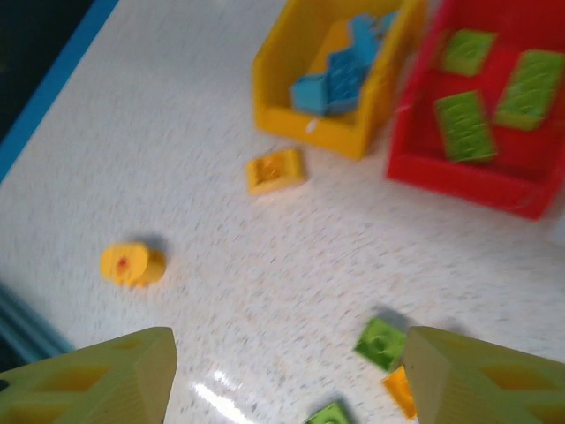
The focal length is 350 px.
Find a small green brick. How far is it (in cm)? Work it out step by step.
Location: (531, 92)
Opposite edges: (515, 128), (547, 51)
Size in the image = √((547 - 515)² + (128 - 51)²) = 83 px
Physical size ≈ 6.8 cm
Distance from the camera = focal length · physical size / size in the image = 350 · 6.8 / 83 = 28.7 cm
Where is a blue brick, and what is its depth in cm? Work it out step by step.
Location: (309, 92)
Opposite edges: (290, 94), (327, 94)
Size in the image = 327 - 290 = 37 px
Physical size ≈ 3.7 cm
Distance from the camera = focal length · physical size / size in the image = 350 · 3.7 / 37 = 35.0 cm
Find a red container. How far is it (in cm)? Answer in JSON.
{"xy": [521, 181], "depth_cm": 24.7}
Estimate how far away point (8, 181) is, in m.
0.512
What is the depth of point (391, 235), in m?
0.311
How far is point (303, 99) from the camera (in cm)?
34.8
